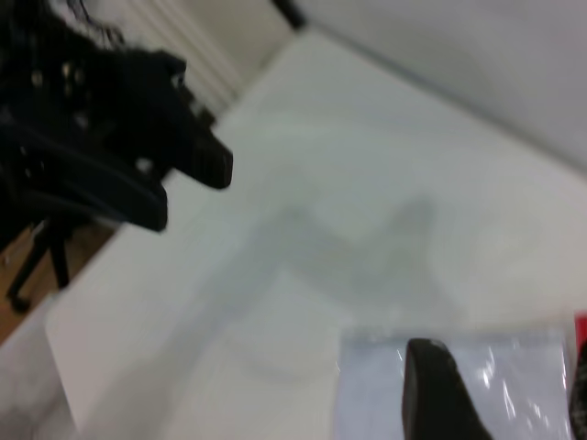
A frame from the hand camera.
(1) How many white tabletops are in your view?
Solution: just one
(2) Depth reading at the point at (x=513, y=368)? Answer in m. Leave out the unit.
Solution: 0.479
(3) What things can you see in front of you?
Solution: white tabletop, clear shiny plastic item, black gripper parts, bit of something red
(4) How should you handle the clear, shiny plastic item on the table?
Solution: Pinch it gently by an edge and lift slowly, since it looks thin and flat.
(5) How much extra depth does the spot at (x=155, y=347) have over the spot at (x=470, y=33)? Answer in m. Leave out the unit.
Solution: 0.189
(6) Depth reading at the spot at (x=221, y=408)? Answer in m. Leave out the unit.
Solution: 0.628
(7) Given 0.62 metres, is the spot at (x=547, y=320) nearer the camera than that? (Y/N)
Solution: Y
